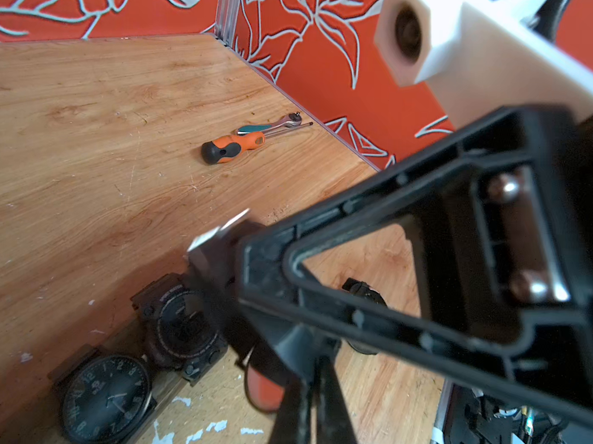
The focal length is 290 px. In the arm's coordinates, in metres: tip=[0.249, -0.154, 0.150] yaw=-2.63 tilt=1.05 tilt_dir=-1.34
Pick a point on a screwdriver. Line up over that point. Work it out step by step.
Screwdriver: at (219, 150)
Going straight down, the gripper lands at: (226, 377)
Gap right in the picture ≈ -0.034 m
Gap up in the picture ≈ 0.178 m
Picture right, in the arm's axes = (cos(yaw), sin(yaw)) = (cos(-2.63), sin(-2.63)) = (-0.872, -0.490)
Picture up, in the arm's axes = (-sin(yaw), cos(yaw)) = (0.490, -0.872)
Move = gap right × picture right + gap up × picture up = -0.034 × (-0.872, -0.490) + 0.178 × (0.490, -0.872) = (0.117, -0.139) m
New position = tip + move = (0.249, -0.154) + (0.117, -0.139) = (0.366, -0.293) m
Length of the move = √(0.117² + (-0.139)²) = 0.182 m
Lined up to begin with (within 0.02 m)? 0.182 ≥ 0.02, so no
